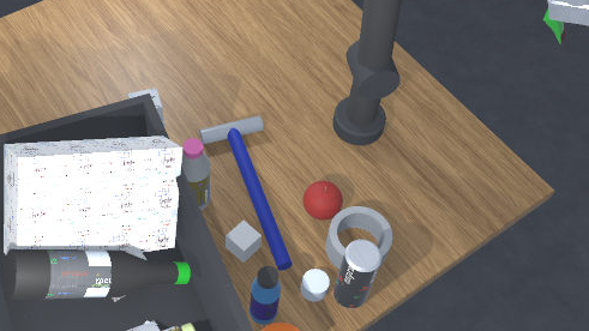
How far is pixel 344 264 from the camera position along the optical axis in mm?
1065

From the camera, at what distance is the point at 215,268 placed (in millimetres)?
929

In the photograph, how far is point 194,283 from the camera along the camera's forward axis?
44.89 inches

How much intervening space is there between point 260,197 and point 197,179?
126mm

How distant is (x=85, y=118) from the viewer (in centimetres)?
104.3

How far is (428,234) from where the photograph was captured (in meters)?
1.243

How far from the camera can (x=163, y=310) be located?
3.677 ft

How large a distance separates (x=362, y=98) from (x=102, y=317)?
0.548 m

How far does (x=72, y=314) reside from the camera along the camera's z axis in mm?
1103

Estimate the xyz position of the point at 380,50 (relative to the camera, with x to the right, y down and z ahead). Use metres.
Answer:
(0.133, -0.177, 1.158)

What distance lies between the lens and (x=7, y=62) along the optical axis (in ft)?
4.500

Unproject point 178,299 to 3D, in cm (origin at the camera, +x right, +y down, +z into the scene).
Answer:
(-17.8, 20.5, 113.3)
